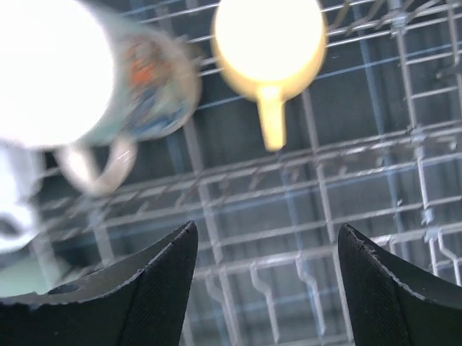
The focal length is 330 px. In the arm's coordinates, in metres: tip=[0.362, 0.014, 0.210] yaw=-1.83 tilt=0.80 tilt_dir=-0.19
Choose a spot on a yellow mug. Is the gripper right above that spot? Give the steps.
Yellow mug: pixel (268, 30)
Where the gripper would land: (284, 192)
Gap right in the image ≈ -0.003 m
Gap up in the image ≈ 0.102 m
Image right, in the arm's axes = (cos(yaw), sin(yaw)) = (cos(-1.83), sin(-1.83)) = (-0.256, -0.967)
Image up, in the arm's axes = (-sin(yaw), cos(yaw)) = (0.967, -0.256)
Move = gap right * image right + gap up * image up = -0.003 * (-0.256, -0.967) + 0.102 * (0.967, -0.256) = (0.099, -0.023) m
Target = tip + move = (0.362, 0.014) + (0.099, -0.023) = (0.461, -0.009) m
Distance to move = sqrt(0.099^2 + (-0.023)^2) = 0.102 m
Lined up (within 0.02 m)? 0.102 >= 0.02, so no
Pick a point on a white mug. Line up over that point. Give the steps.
White mug: pixel (93, 78)
Where the gripper would land: (284, 192)
Gap right in the image ≈ -0.083 m
Gap up in the image ≈ 0.068 m
Image right, in the arm's axes = (cos(yaw), sin(yaw)) = (cos(-1.83), sin(-1.83)) = (-0.256, -0.967)
Image up, in the arm's axes = (-sin(yaw), cos(yaw)) = (0.967, -0.256)
Move = gap right * image right + gap up * image up = -0.083 * (-0.256, -0.967) + 0.068 * (0.967, -0.256) = (0.087, 0.063) m
Target = tip + move = (0.362, 0.014) + (0.087, 0.063) = (0.449, 0.077) m
Distance to move = sqrt(0.087^2 + 0.063^2) = 0.107 m
Lined up before the move (within 0.02 m)? 0.107 >= 0.02, so no
